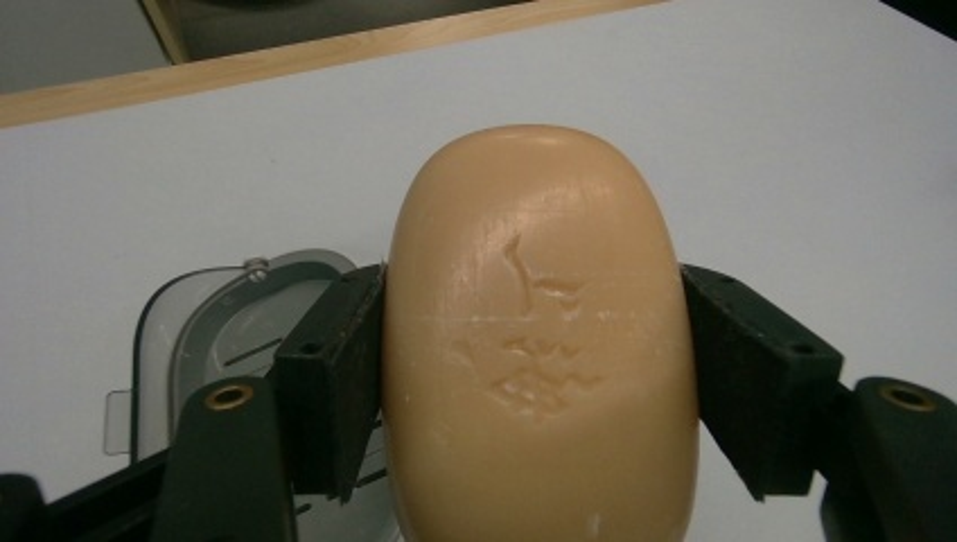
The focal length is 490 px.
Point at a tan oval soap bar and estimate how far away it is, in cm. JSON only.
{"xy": [540, 407], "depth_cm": 7.6}
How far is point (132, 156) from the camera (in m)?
0.302
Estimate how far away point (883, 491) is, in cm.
5.3
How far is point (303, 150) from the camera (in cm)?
31.2
